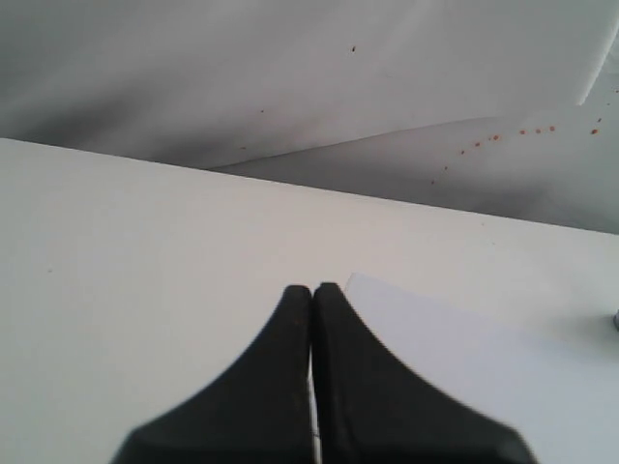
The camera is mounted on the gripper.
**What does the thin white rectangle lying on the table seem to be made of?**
It seems to be made of paper.

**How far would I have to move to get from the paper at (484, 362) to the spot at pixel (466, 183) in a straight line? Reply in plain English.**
Measured point to point, the paper at (484, 362) and the spot at pixel (466, 183) are 20.0 in apart.

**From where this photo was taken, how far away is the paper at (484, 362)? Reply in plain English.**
The range from the camera to the paper at (484, 362) is 18.7 in.

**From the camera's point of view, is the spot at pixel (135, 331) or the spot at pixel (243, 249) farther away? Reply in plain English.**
Of the spot at pixel (243, 249) and the spot at pixel (135, 331), the camera is farther from the spot at pixel (243, 249).

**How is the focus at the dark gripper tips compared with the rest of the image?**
Soft and blurry near the gripper's base

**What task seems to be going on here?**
The gripper seems to be held over a sheet on the table, but the exact task isn't clear.

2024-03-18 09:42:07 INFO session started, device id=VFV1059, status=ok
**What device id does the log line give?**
The device id in the log line is VFV1059.

